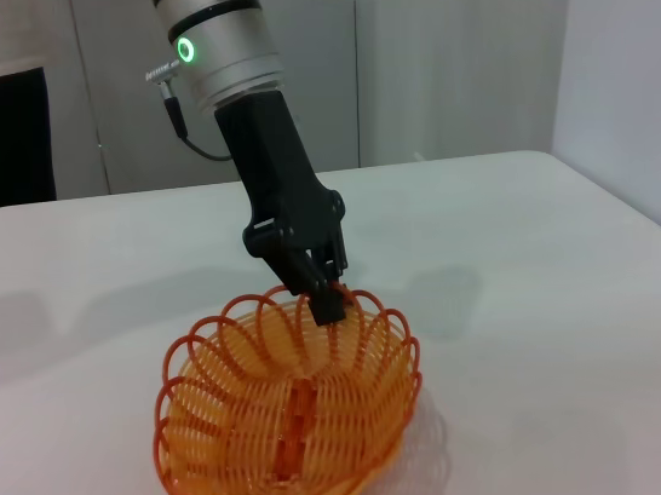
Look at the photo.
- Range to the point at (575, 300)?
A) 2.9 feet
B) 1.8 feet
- B)
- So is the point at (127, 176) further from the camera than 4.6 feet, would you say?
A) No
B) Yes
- B)
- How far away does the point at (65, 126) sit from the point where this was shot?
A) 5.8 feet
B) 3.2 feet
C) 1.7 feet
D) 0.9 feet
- A)
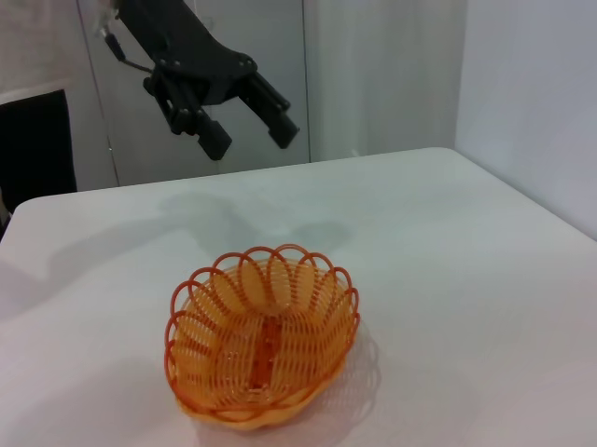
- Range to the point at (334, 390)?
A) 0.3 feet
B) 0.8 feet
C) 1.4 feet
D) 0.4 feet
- C)
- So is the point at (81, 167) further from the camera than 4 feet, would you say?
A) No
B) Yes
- B)
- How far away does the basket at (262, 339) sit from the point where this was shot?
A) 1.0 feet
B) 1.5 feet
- B)
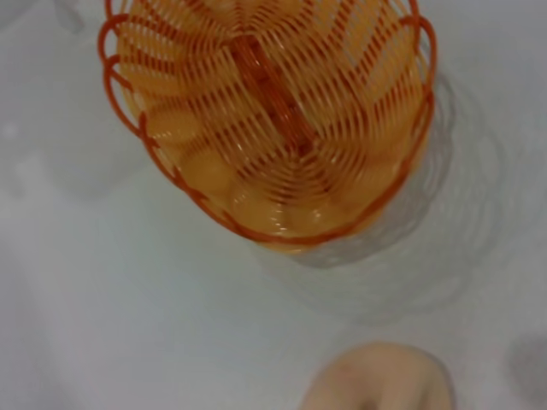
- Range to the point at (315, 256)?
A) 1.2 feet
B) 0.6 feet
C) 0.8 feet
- C)
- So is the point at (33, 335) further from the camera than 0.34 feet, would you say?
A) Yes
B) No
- A)
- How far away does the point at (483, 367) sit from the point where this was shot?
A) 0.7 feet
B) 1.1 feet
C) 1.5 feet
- A)
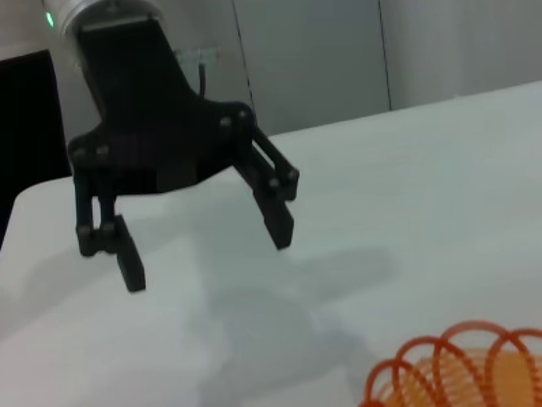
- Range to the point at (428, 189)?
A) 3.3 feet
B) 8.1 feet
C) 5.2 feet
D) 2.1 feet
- D)
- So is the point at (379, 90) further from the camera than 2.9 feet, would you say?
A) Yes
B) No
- A)
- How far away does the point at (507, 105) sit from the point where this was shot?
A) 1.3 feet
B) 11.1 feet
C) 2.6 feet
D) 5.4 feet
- C)
